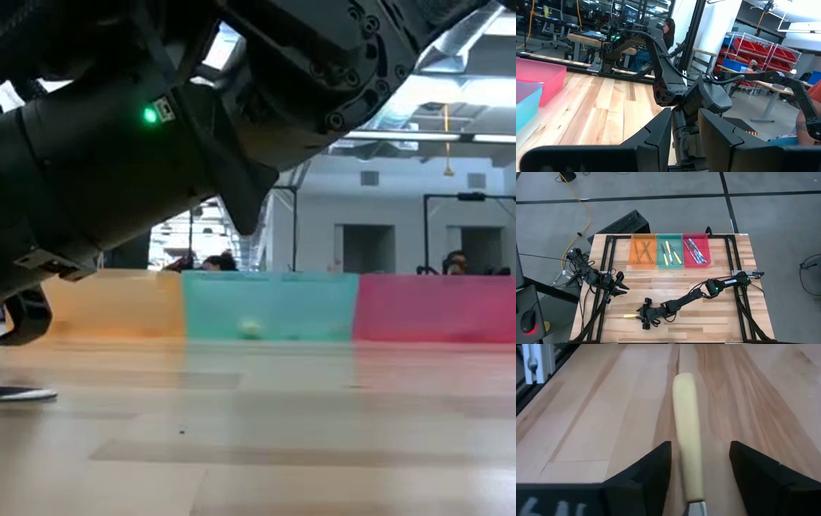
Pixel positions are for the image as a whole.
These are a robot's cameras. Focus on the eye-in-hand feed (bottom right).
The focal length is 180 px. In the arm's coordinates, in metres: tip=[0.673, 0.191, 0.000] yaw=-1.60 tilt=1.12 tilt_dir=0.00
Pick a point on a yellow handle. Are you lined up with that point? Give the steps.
Yellow handle: at (686, 418)
Spot straight below the gripper: (703, 453)
Error right in the image: about -0.010 m
Error up in the image: about 0.014 m
Image right, in the arm's axes = (cos(yaw), sin(yaw)) = (cos(-1.60), sin(-1.60)) = (-0.029, -1.000)
Image up, in the arm's axes = (-sin(yaw), cos(yaw)) = (1.000, -0.029)
Move = error right * image right + error up * image up = -0.010 * (-0.029, -1.000) + 0.014 * (1.000, -0.029) = (0.014, 0.010) m
New position = tip + move = (0.673, 0.191) + (0.014, 0.010) = (0.687, 0.201) m
Distance to move = sqrt(0.014^2 + 0.010^2) = 0.017 m
Lined up (within 0.02 m)? 0.017 < 0.02, so yes
